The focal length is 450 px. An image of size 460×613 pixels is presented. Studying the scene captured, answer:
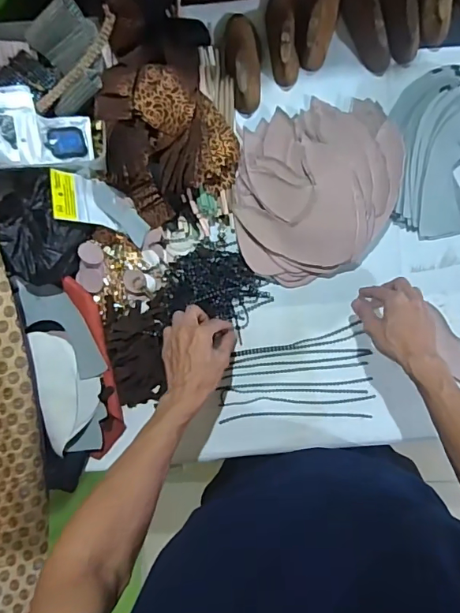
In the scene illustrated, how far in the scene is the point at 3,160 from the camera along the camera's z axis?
0.718m

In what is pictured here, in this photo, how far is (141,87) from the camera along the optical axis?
2.233ft

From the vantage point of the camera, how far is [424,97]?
25.39 inches

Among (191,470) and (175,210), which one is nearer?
(175,210)

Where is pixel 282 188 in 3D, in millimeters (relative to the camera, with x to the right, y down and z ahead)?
(77, -167, 676)

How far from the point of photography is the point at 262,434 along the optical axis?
678mm

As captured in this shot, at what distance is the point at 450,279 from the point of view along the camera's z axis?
666 mm

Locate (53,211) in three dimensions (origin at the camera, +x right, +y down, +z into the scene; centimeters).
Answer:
(-23.7, -12.5, 67.0)

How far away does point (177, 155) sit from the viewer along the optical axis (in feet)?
2.184

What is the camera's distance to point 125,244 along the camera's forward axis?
2.332ft

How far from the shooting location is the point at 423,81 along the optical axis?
2.206 ft

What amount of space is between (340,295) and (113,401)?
15.04 inches

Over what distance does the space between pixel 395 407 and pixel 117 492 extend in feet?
1.390

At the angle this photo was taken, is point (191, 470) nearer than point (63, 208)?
No

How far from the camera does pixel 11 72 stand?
72.7 cm

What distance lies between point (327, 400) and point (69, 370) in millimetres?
395

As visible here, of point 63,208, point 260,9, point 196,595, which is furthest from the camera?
point 260,9

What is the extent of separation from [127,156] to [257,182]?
184 mm

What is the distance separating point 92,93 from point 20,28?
12.8 centimetres

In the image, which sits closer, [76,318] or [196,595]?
[196,595]

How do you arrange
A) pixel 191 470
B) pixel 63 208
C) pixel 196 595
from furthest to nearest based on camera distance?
1. pixel 191 470
2. pixel 63 208
3. pixel 196 595

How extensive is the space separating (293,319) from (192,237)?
19.8cm

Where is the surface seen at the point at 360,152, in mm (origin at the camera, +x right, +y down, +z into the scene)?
(185, -212, 653)
